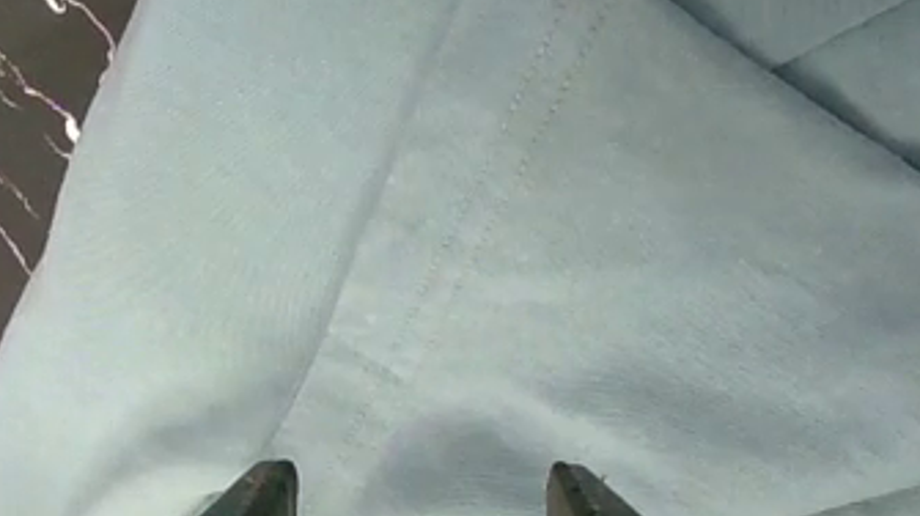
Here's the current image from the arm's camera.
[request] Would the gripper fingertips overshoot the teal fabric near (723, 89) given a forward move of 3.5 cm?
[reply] nope
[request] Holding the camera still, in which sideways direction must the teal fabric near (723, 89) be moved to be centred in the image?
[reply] left
